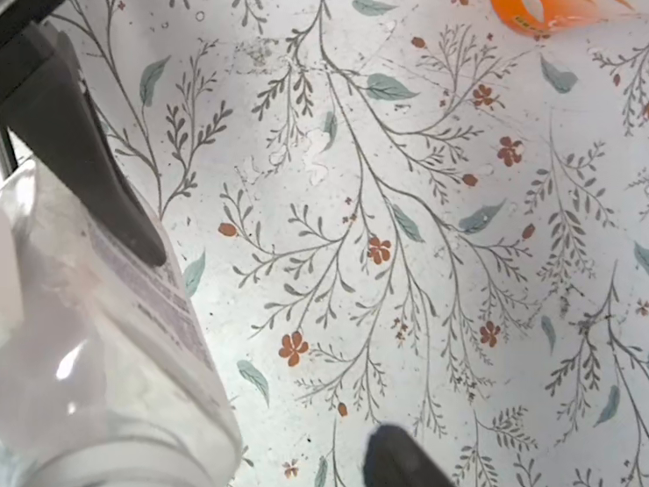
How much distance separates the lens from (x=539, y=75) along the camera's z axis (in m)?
0.382

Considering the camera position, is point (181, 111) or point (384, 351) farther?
point (384, 351)

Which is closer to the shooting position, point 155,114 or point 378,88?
point 155,114

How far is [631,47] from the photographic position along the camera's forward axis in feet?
1.307

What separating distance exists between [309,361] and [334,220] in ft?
0.261

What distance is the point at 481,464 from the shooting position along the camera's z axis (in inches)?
17.04

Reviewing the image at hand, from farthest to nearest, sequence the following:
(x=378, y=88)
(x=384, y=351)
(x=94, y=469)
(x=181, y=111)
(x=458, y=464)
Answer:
(x=458, y=464), (x=384, y=351), (x=378, y=88), (x=181, y=111), (x=94, y=469)

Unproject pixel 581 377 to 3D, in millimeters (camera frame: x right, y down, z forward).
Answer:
(150, 71, 442)

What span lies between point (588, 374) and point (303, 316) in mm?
189

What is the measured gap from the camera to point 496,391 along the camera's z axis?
42.4 centimetres

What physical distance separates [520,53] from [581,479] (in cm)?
25.7

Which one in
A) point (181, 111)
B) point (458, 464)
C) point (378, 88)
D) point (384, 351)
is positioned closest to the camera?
point (181, 111)

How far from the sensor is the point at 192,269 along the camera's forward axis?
1.102 feet

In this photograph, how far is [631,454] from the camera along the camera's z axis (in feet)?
1.537

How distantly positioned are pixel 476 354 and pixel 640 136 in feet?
0.523

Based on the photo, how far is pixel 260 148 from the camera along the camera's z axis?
0.333 meters

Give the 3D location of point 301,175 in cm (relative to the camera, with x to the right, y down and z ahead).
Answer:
(-1.6, -3.7, 34.5)

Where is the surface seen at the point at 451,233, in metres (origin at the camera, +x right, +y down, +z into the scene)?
(0.069, -0.009, 0.387)

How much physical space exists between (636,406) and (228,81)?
32.8 cm

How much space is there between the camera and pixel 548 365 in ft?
1.417

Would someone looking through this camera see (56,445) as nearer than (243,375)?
Yes

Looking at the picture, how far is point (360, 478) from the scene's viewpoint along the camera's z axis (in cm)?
40.6

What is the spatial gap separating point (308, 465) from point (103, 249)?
0.898ft
